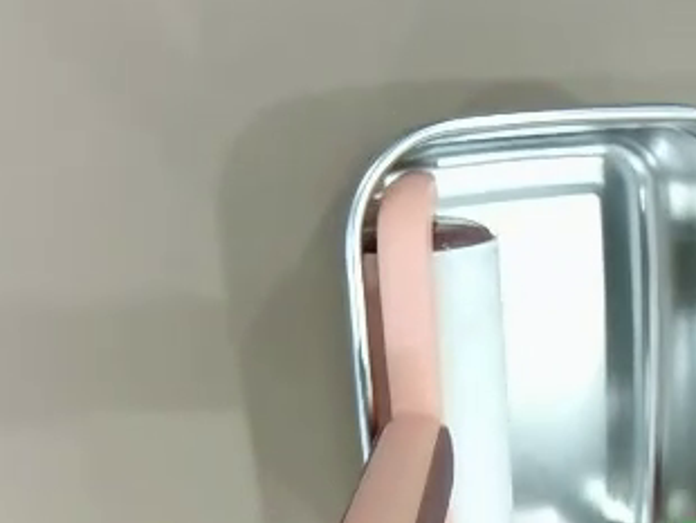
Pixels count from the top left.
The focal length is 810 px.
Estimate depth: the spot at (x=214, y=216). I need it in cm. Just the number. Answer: 24.7
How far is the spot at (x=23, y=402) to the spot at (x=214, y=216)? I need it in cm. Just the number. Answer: 8.5
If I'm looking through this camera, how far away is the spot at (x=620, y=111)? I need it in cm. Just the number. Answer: 20.6
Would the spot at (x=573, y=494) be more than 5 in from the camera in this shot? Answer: Yes.
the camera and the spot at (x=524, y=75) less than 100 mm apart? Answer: No.
